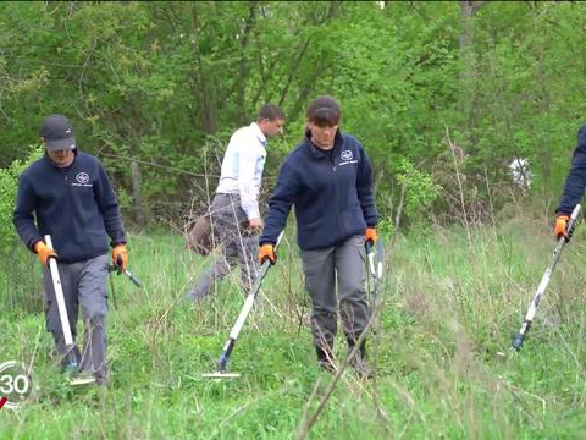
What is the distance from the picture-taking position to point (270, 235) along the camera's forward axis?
46.7 feet

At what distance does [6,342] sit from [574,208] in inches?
146

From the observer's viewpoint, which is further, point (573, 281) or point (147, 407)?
point (573, 281)

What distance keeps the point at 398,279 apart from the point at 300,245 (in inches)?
89.4

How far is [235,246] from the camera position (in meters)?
18.7

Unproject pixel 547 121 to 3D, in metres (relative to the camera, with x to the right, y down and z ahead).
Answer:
(3.22, -1.24, 30.61)

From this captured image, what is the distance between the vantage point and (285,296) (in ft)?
55.4

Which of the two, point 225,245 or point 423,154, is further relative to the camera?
point 423,154

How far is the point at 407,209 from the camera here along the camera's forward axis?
82.2ft

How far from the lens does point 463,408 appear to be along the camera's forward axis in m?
10.3

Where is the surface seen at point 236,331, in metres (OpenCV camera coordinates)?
(-0.32, 0.64, 13.78)

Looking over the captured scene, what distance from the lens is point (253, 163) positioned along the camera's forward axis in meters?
18.7

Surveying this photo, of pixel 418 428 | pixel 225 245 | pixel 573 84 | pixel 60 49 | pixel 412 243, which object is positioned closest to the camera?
pixel 418 428

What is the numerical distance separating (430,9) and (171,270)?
25.9m

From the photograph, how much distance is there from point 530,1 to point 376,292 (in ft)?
106

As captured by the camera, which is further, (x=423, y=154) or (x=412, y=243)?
(x=423, y=154)

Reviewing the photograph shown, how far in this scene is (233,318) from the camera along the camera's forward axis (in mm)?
17065

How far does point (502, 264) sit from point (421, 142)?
15.1 metres

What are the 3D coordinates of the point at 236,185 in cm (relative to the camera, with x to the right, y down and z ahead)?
(-45, -27, 1910)

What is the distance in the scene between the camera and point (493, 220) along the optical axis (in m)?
17.7

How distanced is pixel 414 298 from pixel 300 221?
1.50 meters

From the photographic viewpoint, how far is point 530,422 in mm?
10728

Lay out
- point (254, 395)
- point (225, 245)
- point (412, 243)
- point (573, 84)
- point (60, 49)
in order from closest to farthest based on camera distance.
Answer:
point (254, 395)
point (225, 245)
point (412, 243)
point (573, 84)
point (60, 49)
